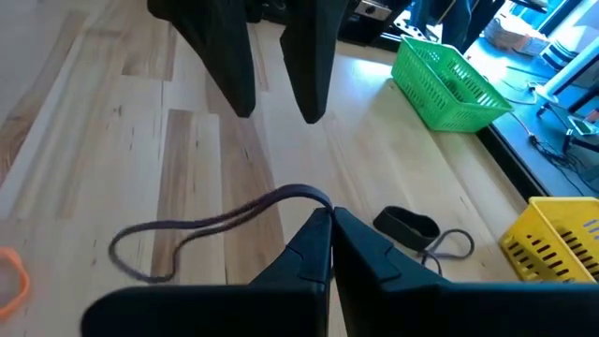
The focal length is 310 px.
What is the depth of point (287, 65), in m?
0.16
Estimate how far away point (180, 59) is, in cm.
32.2
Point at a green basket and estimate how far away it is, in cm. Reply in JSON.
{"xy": [459, 103], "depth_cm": 35.5}
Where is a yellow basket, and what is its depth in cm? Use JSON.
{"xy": [549, 242], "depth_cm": 25.3}
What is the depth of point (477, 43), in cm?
377.8
